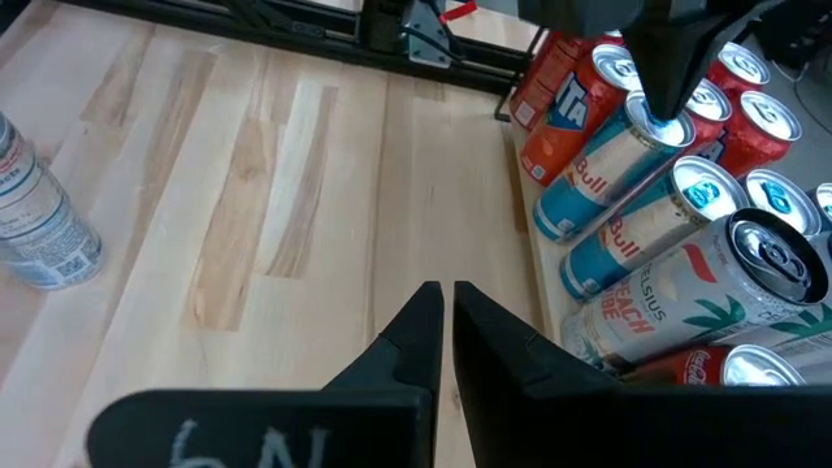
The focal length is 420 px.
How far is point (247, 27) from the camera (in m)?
0.465
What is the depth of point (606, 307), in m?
0.281
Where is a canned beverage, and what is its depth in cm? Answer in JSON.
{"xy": [694, 194], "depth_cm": 24.8}
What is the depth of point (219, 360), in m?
0.305
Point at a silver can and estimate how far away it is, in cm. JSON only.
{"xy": [778, 196], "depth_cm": 26.7}
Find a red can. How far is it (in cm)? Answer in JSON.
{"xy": [761, 134], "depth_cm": 32.9}
